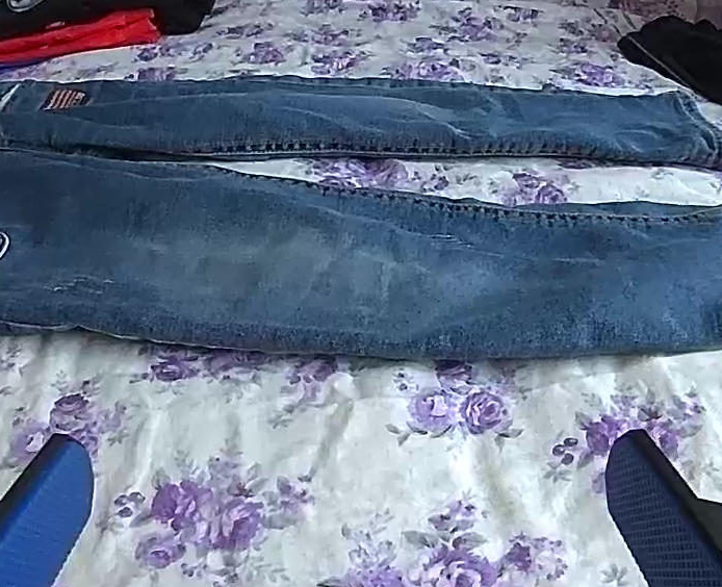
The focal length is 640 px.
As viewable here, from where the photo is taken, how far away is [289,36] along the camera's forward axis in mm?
611

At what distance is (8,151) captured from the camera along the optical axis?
1.263 feet

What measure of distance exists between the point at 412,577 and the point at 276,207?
20.2 centimetres

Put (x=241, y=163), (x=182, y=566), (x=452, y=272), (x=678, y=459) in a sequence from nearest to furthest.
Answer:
(x=182, y=566), (x=678, y=459), (x=452, y=272), (x=241, y=163)

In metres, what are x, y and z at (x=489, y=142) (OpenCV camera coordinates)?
(0.085, -0.099, 0.407)

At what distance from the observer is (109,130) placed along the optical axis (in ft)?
1.281

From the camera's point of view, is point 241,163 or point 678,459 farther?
point 241,163

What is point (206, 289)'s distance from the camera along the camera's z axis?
0.288m

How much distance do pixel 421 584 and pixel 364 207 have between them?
8.19 inches

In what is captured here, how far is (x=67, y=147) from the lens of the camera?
38.9 cm

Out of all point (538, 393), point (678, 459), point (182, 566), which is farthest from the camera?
point (538, 393)

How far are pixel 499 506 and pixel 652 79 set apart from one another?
48.6cm

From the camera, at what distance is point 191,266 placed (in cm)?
30.4

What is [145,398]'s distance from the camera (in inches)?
9.88

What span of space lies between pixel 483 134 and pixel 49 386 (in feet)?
0.997

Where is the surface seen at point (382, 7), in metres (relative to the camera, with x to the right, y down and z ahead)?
(0.024, -0.311, 0.651)

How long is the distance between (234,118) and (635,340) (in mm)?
277

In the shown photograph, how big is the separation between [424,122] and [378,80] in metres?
0.101

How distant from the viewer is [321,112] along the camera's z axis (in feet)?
1.360

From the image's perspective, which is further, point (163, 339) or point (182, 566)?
point (163, 339)

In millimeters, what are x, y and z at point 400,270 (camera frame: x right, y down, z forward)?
(18, -11, 304)

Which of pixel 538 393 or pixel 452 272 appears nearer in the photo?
pixel 538 393

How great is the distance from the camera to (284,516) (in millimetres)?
209
